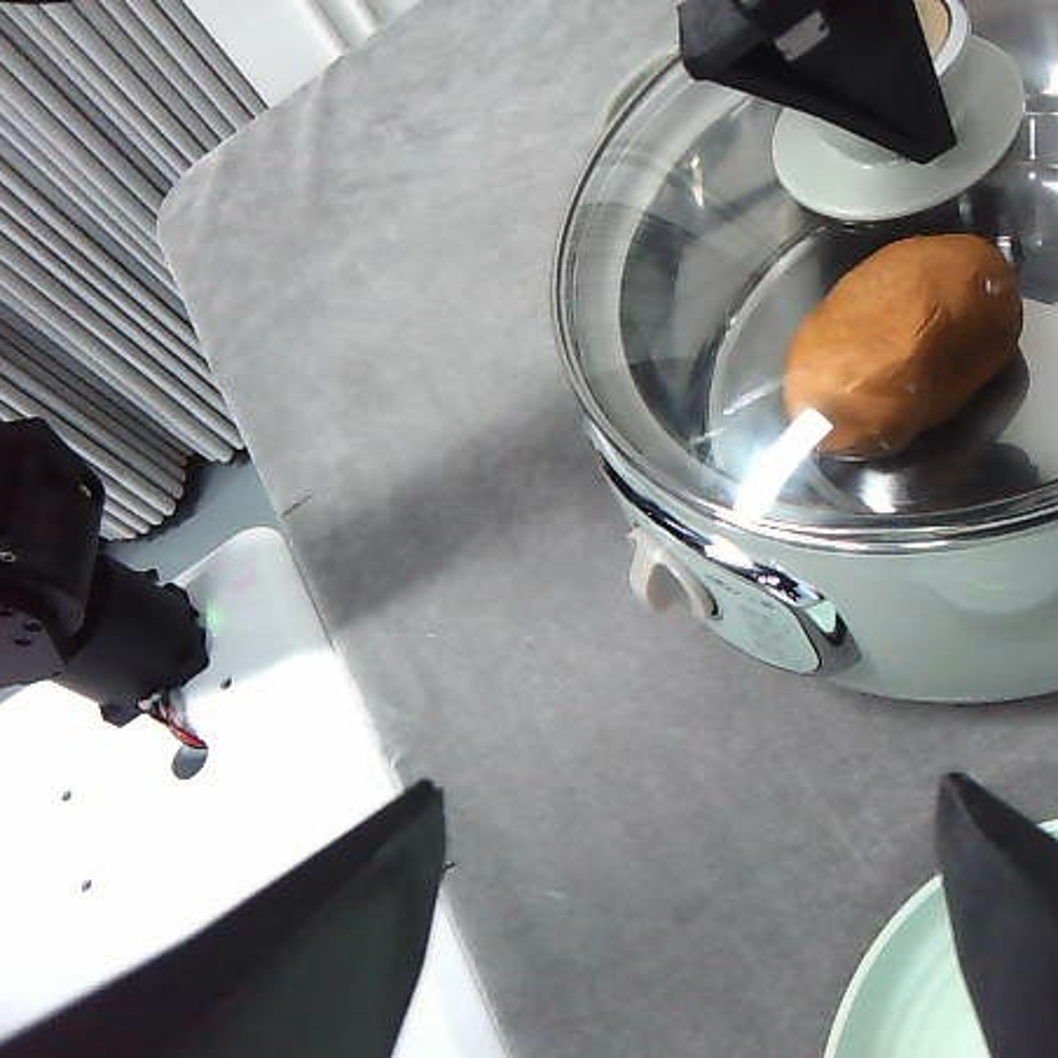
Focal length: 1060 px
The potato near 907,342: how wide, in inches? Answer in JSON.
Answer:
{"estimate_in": 3.2}
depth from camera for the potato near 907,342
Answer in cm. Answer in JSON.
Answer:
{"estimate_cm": 34.4}
